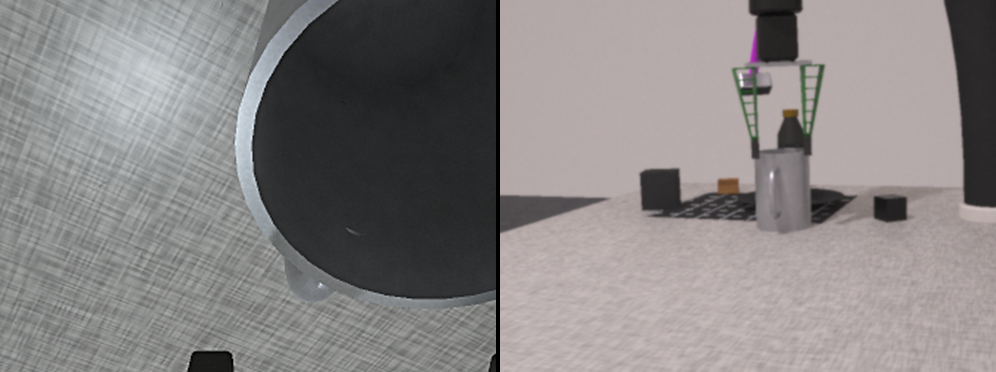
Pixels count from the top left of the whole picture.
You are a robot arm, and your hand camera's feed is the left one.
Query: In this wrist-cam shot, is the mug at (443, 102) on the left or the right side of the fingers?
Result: Right.
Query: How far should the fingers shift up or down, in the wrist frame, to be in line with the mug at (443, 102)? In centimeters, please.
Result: Up: 3.1 centimetres.
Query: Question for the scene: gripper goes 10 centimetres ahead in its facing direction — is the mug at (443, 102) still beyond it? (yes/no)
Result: No.
